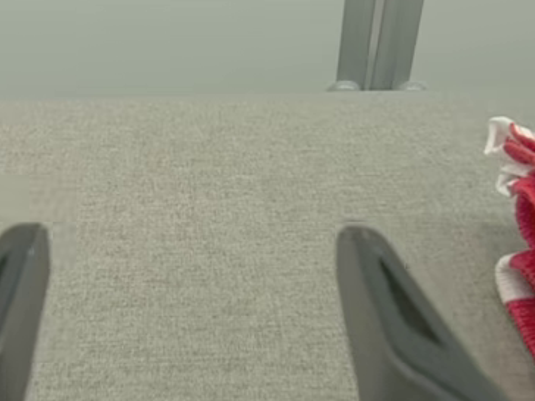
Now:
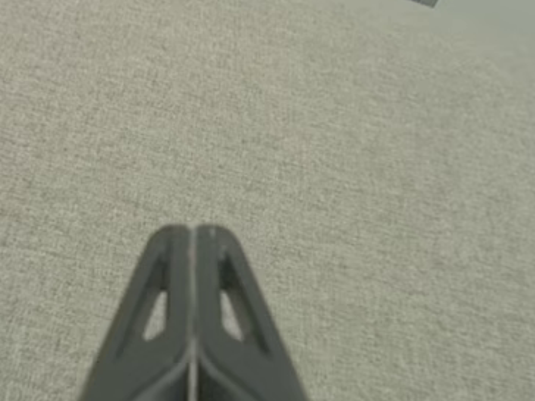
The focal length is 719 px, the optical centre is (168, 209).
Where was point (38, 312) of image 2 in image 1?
out of view
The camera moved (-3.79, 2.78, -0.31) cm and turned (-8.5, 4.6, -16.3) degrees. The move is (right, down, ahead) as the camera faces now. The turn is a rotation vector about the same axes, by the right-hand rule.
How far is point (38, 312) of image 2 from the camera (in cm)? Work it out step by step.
Match in image 1: out of view, so can't triangulate
Depth by eye ~ 20.3 cm
